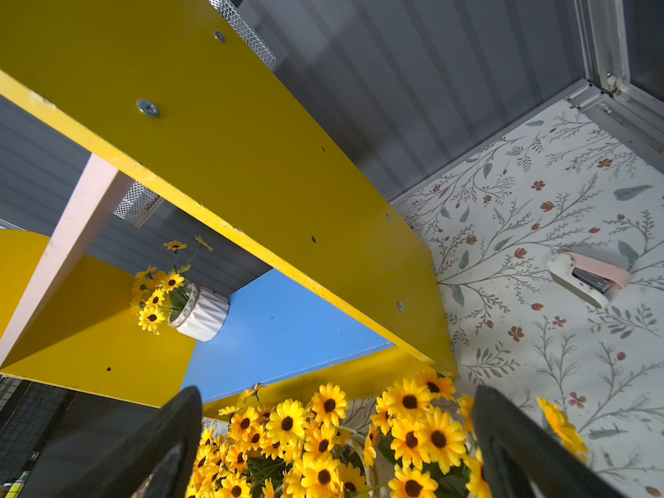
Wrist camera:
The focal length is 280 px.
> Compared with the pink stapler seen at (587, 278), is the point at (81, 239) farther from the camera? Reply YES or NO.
NO
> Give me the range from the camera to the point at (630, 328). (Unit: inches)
10.6 in
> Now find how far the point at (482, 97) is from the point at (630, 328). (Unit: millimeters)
401 mm
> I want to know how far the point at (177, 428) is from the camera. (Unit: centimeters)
7.6 cm
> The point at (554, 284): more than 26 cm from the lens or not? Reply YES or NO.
YES
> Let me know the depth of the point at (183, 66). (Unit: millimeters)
197 mm
